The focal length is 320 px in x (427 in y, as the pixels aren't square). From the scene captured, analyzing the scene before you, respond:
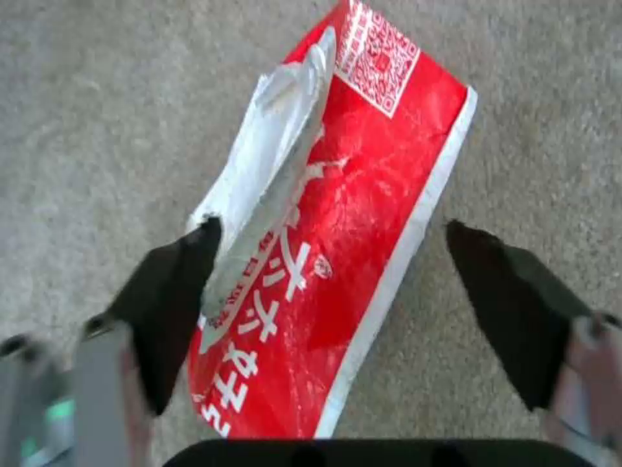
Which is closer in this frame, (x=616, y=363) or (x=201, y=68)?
(x=616, y=363)

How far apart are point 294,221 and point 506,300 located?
82mm

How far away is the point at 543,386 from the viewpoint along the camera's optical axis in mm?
83

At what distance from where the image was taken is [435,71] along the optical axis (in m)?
0.142

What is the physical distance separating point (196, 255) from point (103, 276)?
10.0 cm

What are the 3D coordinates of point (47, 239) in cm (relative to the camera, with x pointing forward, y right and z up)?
(17.6, -14.8, -0.2)

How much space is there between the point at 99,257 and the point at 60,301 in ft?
0.095

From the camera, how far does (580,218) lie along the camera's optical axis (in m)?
0.144

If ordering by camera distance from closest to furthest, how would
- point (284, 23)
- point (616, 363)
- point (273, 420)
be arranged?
point (616, 363) < point (273, 420) < point (284, 23)

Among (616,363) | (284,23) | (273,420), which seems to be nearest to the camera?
(616,363)

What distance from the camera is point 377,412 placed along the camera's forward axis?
0.151m

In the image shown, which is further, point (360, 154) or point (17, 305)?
point (17, 305)

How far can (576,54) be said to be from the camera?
147 millimetres

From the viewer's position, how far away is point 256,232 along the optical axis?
0.133m

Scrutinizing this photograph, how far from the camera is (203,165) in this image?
0.167 meters

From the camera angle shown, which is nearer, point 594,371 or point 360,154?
point 594,371

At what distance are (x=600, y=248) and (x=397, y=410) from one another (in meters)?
0.108

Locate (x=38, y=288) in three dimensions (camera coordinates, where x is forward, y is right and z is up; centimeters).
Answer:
(17.5, -15.2, -2.2)

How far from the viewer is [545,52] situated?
149mm

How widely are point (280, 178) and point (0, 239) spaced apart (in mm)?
172

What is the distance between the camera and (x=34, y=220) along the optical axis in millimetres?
178

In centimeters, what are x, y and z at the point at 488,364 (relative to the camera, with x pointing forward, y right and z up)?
(14.5, 8.2, -4.5)
